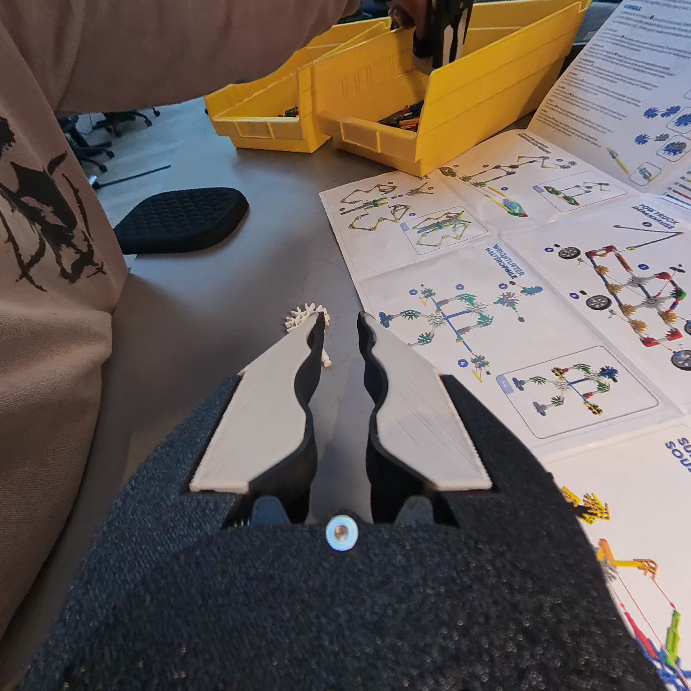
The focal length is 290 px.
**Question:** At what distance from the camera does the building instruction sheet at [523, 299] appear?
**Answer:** ~0.228 m.

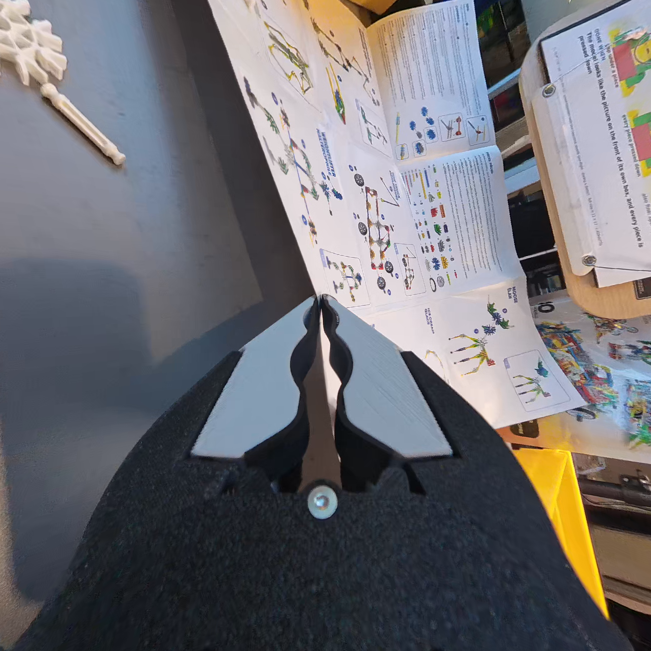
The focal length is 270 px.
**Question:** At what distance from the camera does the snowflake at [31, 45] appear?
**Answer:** ~0.113 m.

